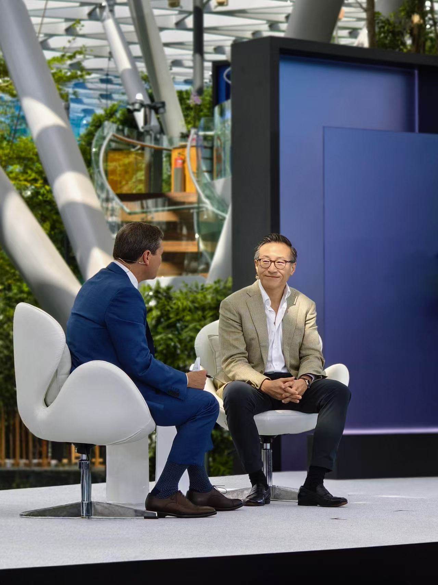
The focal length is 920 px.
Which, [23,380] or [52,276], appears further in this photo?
[52,276]

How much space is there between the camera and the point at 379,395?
19.4ft

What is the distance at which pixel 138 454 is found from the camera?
14.3 ft

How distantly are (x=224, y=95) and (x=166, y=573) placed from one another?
38.0 ft

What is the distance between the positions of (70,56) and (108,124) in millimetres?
8643

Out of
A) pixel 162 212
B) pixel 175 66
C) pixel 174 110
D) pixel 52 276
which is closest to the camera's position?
pixel 52 276

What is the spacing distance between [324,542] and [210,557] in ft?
1.63

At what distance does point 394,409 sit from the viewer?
5.95 m

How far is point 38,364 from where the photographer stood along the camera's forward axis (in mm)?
3574

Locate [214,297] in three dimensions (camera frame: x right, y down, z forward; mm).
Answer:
(-41, 38, 7633)

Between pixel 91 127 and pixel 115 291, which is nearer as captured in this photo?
pixel 115 291

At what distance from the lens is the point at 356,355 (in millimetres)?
5879

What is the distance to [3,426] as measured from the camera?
13.9 meters

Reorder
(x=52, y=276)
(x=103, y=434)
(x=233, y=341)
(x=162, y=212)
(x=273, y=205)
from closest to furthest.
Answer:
(x=103, y=434) < (x=233, y=341) < (x=273, y=205) < (x=52, y=276) < (x=162, y=212)

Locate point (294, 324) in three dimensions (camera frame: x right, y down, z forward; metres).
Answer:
(0.36, 0.16, 4.41)

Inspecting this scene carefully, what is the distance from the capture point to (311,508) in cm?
405

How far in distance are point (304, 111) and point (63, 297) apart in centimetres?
363

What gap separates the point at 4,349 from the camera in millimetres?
14695

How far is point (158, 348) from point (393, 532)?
4297 mm

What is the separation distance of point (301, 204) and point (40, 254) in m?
3.58

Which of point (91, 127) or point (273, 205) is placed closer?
point (273, 205)

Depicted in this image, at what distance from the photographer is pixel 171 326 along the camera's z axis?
24.9 feet

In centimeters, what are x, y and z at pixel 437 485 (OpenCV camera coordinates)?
(126, 111, 529)
